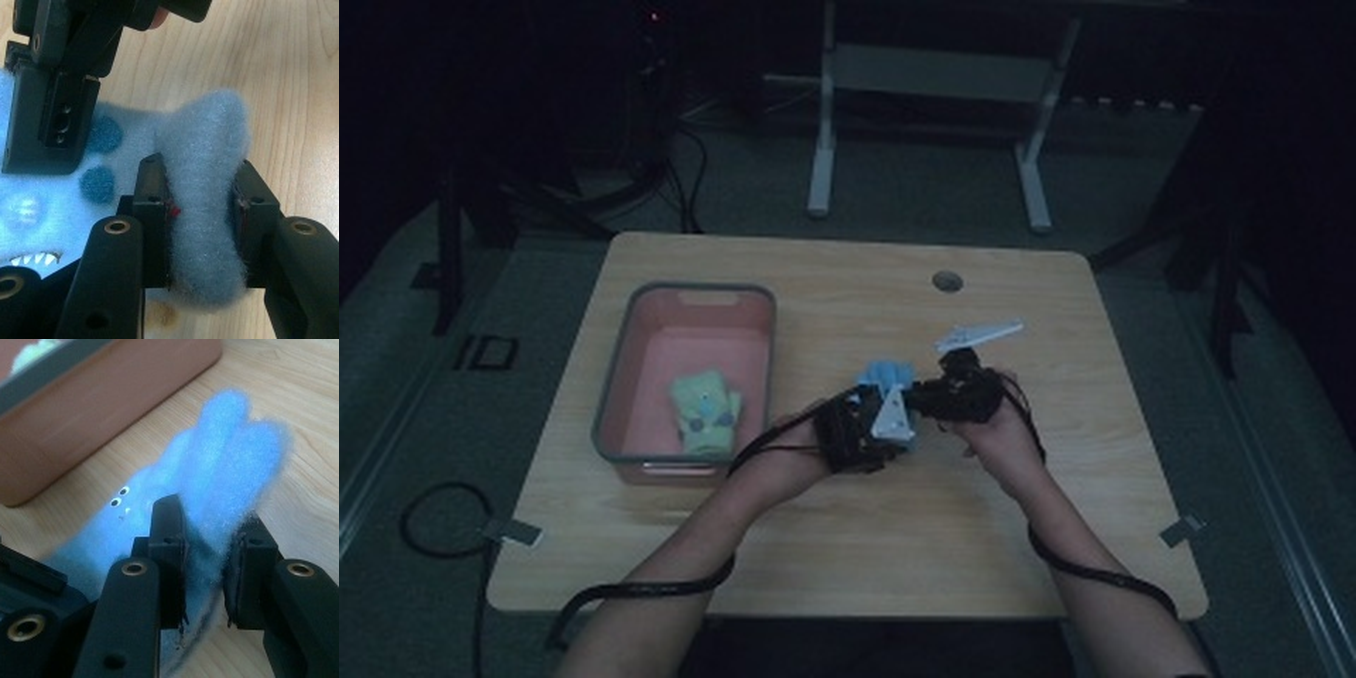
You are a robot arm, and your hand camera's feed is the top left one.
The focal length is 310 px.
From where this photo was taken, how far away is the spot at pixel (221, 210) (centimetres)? Roughly 7.8 centimetres.
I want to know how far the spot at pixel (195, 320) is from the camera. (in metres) About 0.152 metres from the camera.
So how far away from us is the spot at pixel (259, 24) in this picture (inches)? Looks like 8.2 inches.
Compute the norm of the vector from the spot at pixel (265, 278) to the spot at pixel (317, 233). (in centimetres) roughly 1.7 centimetres
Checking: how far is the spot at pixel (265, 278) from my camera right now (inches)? Maybe 3.0 inches.
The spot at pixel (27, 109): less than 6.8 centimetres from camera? no
